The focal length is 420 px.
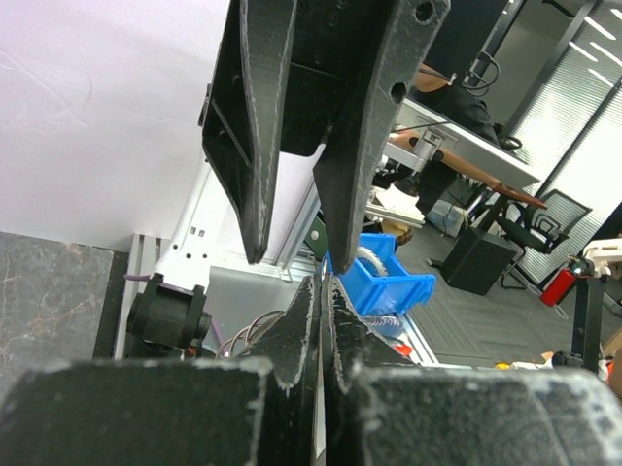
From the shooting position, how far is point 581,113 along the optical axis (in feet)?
12.742

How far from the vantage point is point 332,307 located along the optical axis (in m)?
0.112

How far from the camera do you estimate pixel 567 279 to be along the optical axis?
3671 mm

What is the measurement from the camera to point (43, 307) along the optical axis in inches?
22.49

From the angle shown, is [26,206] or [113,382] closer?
[113,382]

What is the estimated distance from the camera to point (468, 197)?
4.139 meters

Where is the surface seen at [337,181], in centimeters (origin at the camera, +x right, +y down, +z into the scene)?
(1.2, -2.4, 19.0)

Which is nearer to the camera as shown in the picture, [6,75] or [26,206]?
[6,75]

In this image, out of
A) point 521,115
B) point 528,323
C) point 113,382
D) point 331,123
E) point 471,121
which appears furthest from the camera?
point 521,115

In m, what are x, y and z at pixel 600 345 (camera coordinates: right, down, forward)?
(0.561, 0.218, 0.785)

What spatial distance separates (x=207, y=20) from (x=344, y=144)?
538mm

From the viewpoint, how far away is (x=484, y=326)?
281.4 centimetres

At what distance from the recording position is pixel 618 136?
361.9 cm

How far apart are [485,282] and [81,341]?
317.5cm

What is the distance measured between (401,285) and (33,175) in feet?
2.210

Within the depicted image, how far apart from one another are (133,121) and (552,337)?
11.075 ft

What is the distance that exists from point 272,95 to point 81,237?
0.715 metres

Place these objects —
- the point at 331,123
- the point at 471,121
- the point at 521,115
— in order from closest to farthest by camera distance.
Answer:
the point at 331,123
the point at 471,121
the point at 521,115

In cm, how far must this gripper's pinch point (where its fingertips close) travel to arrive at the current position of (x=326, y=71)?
10.4

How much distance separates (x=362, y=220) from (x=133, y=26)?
1.917ft

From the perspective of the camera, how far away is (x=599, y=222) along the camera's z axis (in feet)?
11.823

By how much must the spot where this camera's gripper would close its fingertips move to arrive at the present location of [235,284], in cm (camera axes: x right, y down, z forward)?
(-14.4, 7.8, 63.9)

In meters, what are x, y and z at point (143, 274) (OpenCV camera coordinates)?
(-0.276, 0.068, 0.702)

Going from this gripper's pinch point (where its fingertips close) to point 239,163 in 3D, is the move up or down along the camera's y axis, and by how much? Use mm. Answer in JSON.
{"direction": "up", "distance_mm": 50}

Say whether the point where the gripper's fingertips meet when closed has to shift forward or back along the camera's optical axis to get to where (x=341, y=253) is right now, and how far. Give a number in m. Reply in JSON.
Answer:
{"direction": "forward", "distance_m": 0.027}

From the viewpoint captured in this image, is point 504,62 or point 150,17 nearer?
point 150,17

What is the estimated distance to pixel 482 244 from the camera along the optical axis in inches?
120.39
